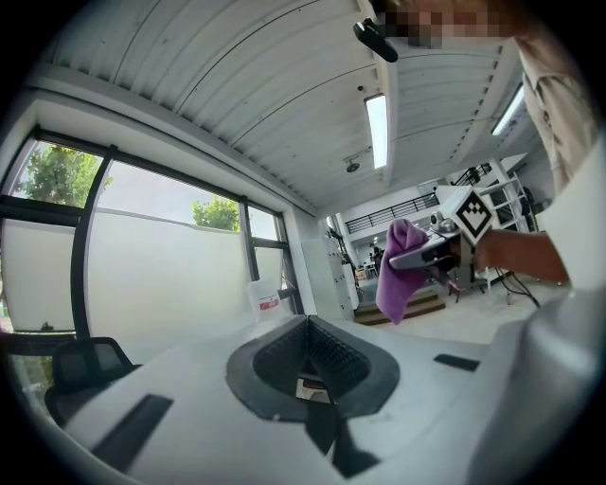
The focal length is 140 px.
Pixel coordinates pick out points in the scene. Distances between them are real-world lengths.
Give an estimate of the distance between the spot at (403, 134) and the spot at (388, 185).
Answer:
About 4 feet, straight-line.
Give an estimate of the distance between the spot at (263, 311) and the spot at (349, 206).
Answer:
About 10 feet, straight-line.
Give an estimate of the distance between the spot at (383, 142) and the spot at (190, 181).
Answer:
About 8 feet, straight-line.
